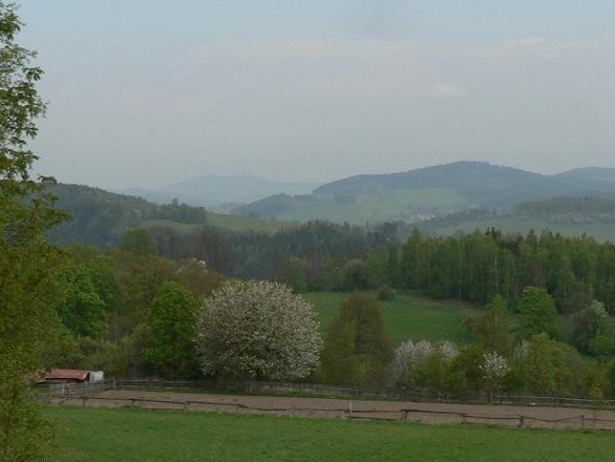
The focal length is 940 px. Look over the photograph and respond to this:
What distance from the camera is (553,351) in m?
70.2

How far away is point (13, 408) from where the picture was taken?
1444 cm

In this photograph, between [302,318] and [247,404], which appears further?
[302,318]

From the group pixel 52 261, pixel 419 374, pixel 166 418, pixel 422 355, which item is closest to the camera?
pixel 52 261

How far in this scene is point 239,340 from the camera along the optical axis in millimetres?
60510

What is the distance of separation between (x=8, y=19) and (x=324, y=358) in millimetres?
56134

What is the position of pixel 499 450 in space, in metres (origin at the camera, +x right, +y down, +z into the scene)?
(7.55, 8.61, 36.85)

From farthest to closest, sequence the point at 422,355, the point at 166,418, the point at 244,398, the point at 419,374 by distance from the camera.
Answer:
the point at 422,355 → the point at 419,374 → the point at 244,398 → the point at 166,418

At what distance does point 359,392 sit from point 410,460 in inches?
912

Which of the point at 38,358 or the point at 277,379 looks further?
the point at 277,379

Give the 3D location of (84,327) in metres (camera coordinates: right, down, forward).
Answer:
(-15.66, 6.73, 69.95)

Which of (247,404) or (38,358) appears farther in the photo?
(247,404)

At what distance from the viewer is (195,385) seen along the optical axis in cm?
6096

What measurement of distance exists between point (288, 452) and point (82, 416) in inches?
478

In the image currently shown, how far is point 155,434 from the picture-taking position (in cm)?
3862

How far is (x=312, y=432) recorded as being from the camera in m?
40.1

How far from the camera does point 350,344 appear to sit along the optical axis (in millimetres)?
72110

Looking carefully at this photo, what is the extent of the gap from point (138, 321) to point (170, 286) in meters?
15.4

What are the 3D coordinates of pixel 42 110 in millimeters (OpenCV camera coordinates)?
(-4551, -2109, 16862)

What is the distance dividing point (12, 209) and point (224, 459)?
19414 mm

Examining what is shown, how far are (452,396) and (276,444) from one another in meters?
23.2

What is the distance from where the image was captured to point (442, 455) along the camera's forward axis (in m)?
35.6

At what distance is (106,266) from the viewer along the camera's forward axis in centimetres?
8263
